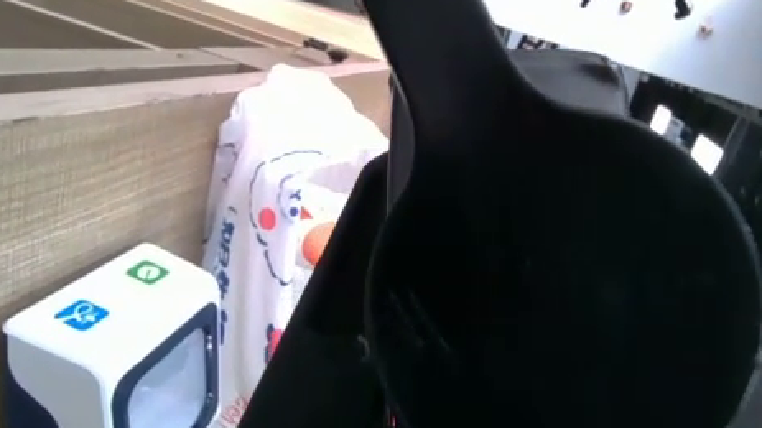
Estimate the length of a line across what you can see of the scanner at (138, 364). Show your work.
Real span ≈ 11.1 cm
Edges: (5, 364), (218, 364)
Span in pixels = 218 - 5 = 213 px
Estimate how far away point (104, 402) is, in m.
0.241
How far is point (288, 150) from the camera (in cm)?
36.1
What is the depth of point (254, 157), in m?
0.359
